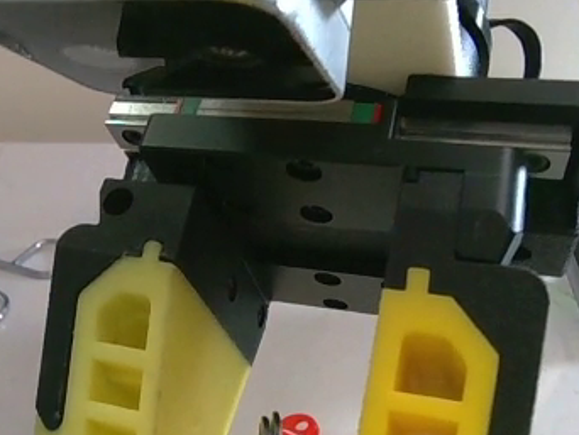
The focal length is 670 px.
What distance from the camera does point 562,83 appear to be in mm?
117

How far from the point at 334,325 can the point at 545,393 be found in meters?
0.118

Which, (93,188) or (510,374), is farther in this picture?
(93,188)

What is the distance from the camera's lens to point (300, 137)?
122 millimetres

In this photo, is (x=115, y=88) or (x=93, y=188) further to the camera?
(x=93, y=188)

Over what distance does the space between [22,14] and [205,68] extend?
0.024 m

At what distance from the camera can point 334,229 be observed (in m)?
0.137

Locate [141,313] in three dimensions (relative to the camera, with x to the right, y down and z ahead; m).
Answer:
(-0.027, 0.018, 0.121)

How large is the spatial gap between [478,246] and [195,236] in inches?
2.06

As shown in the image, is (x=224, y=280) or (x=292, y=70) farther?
(x=224, y=280)

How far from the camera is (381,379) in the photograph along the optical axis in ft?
0.345

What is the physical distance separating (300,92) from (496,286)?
0.043m

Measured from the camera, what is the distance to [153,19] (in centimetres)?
7.1

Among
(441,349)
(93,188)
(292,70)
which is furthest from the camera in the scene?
(93,188)

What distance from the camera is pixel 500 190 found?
0.110 meters

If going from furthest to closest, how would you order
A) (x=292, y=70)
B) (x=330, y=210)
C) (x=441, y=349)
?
(x=330, y=210) > (x=441, y=349) > (x=292, y=70)

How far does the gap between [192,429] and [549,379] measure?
0.262 m

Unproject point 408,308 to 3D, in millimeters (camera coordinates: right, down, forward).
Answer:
(19, 15, 106)

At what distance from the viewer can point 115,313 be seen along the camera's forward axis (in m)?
0.121

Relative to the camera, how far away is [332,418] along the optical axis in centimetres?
32.0

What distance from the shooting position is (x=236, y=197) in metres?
0.134

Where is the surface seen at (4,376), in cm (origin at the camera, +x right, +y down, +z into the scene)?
(-15.7, 8.8, 35.6)

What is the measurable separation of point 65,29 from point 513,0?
0.613 m
